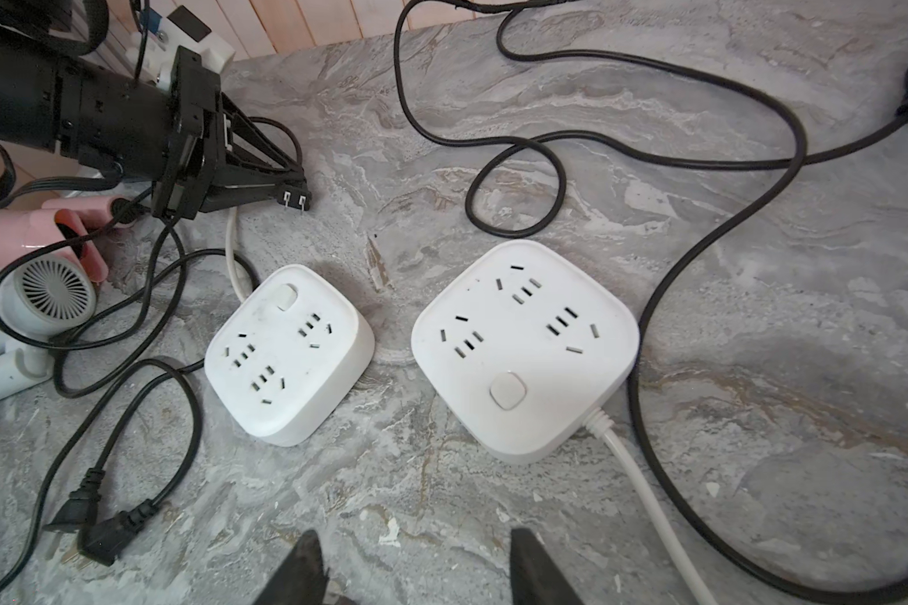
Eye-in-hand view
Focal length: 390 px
How far is the black plug located at [298, 199] displaced sideways from the gripper fingers (centimetres)? Answer: left by 10.5
In the wrist cam, what up/down offset separates the end effector's pointing axis from the black plug located at [298, 199] (centimetres)? Answer: up by 3.1
How much does the wrist need to advance for the fingertips to be even with the black plug located at [298, 199] (centimetres)? Leave out the unit. Answer: 28.0
